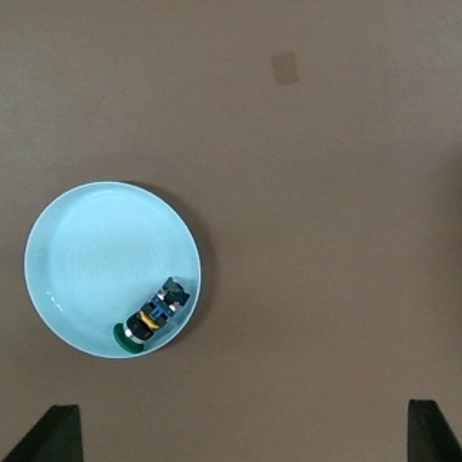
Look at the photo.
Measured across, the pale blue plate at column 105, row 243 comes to 18.4 centimeters.
